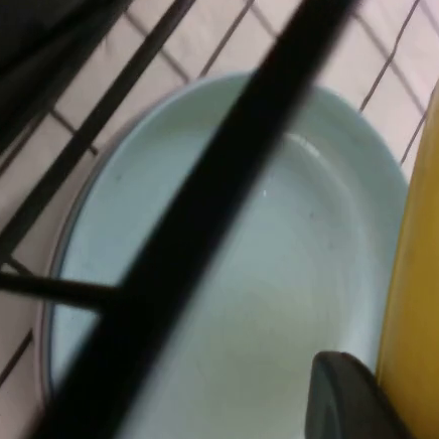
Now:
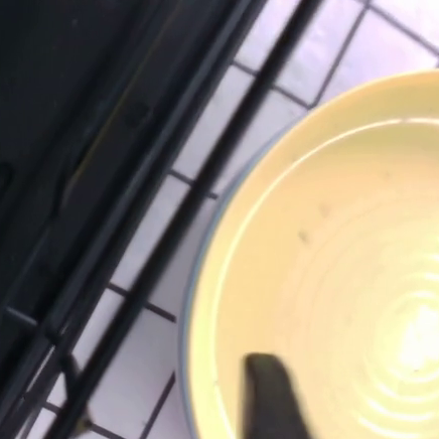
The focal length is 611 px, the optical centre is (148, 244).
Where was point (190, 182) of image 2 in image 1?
[74, 133]
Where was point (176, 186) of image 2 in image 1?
[57, 131]
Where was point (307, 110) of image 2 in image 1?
[190, 87]
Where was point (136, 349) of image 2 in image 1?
out of view
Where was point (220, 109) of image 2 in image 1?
[111, 60]
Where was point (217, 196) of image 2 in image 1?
[98, 151]
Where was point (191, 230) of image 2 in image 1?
[66, 183]
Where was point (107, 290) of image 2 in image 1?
out of view
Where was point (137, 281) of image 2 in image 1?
out of view
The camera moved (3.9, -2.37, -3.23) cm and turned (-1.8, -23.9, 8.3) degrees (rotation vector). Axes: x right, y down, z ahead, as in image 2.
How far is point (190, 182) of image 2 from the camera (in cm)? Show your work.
Match in image 1: (74, 133)
Lens distortion: small
Without the rotation = (74, 133) rotated by (1.8, 23.9, -8.3) degrees = (316, 102)
Parallax in x = 316 − 190 = 126 px
Pixels from centre = 316 − 148 = 168 px
Depth = (focal length × move right − pixels from centre × move ahead) / parallax = (611 × 3.9 − 168 × (-3.23)) / 126 = (2382.9 − (-542.64)) / 126 = 2925.54 / 126 = 23.2 cm
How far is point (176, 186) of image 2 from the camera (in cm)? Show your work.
Match in image 1: (57, 131)
Lens distortion: small
Without the rotation = (57, 131) rotated by (1.8, 23.9, -8.3) degrees = (298, 104)
Parallax in x = 298 − 176 = 122 px
Pixels from centre = 298 − 148 = 150 px
Depth = (focal length × move right − pixels from centre × move ahead) / parallax = (611 × 3.9 − 150 × (-3.23)) / 122 = (2382.9 − (-484.5)) / 122 = 2867.4 / 122 = 23.5 cm
